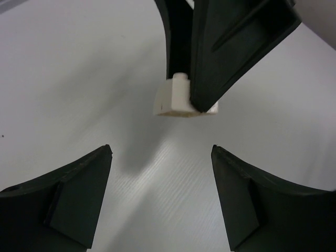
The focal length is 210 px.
1. Should the hand be moved left or right to match up with the cream-white brick at (176, 99)?
The lateral correction needed for the cream-white brick at (176, 99) is to the right.
2. Along the line the hand is pointing, how far ahead of the fingertips does the cream-white brick at (176, 99) lie?
Along where the gripper points, the separation between its tips and the cream-white brick at (176, 99) is 0.4 inches.
